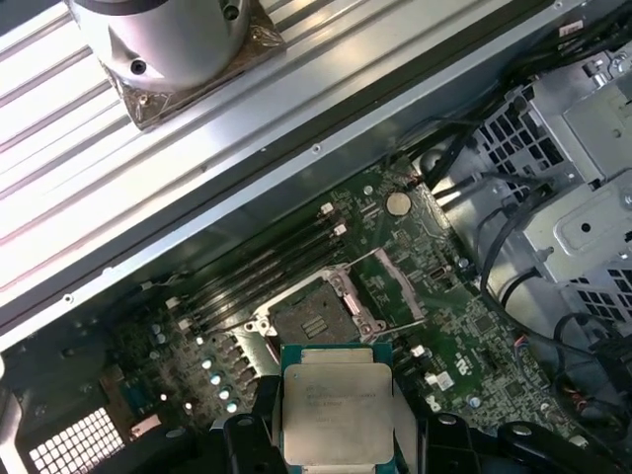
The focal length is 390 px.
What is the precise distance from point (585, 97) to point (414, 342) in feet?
0.680

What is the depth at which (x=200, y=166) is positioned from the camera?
0.365m

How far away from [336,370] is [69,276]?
13.2 cm

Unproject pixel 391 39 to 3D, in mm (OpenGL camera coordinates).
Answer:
(73, 189, -364)

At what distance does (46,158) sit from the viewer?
367mm

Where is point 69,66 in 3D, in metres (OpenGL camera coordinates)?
(-0.236, 0.169, -0.375)

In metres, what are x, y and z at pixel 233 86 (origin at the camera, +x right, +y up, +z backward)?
(-0.076, 0.146, -0.368)

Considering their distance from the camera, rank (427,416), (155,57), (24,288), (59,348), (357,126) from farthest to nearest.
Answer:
(24,288)
(155,57)
(59,348)
(357,126)
(427,416)

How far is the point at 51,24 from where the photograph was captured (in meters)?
0.379

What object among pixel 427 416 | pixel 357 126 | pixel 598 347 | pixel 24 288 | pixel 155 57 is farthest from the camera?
pixel 24 288

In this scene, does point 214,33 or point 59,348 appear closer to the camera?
point 59,348

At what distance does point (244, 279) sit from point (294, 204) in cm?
7.6

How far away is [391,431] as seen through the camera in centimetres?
15.1

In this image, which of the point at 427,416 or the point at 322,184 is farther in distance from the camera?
the point at 322,184

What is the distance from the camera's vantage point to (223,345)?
32.2 centimetres

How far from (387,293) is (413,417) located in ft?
0.695

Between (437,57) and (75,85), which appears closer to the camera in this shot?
(437,57)

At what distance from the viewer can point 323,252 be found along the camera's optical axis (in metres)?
0.330

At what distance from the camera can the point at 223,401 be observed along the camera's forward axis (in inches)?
12.78

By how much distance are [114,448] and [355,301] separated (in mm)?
207

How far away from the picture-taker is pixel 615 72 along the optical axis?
0.239 metres

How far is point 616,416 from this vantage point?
30.1cm

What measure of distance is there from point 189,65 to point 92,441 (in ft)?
0.976
